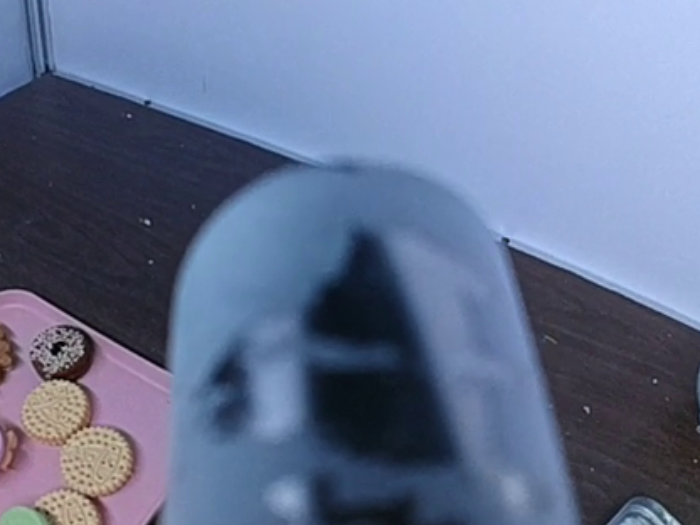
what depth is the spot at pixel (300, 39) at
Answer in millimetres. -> 560
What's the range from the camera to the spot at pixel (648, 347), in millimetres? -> 475
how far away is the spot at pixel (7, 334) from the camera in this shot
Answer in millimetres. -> 376
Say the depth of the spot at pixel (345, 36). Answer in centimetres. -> 53.7
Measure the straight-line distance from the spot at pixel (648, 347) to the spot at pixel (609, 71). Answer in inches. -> 9.9
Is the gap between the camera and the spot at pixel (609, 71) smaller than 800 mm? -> yes
